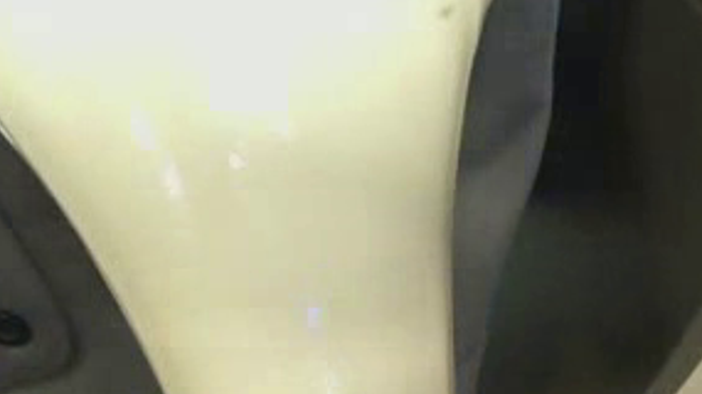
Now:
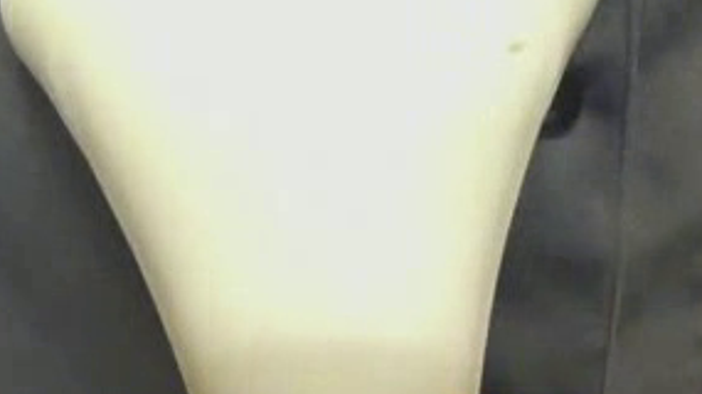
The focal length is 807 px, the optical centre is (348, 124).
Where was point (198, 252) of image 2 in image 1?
moved
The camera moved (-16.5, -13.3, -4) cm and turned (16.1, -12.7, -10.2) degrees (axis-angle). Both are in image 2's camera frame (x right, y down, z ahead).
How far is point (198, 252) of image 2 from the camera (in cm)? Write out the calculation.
Same point in image 1: it moved, so can't triangulate
Depth by eye: about 11.5 cm
